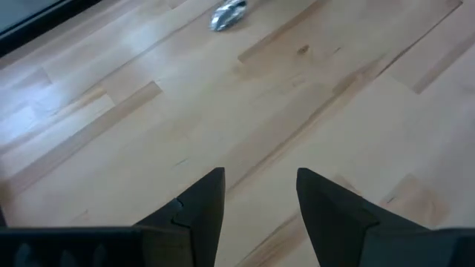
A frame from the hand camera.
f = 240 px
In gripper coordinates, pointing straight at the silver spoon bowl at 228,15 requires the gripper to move up.
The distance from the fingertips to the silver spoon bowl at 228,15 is 0.268 metres.
